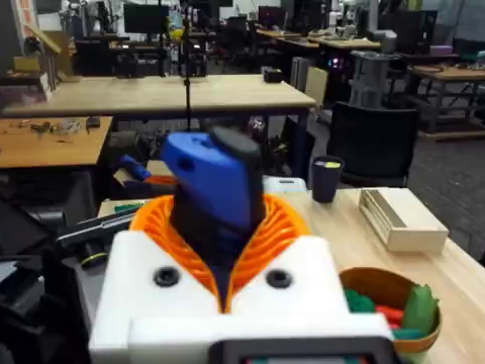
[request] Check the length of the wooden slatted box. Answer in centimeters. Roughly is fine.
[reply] 20
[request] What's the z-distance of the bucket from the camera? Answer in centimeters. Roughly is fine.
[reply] 57
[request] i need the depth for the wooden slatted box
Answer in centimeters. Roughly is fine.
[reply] 77
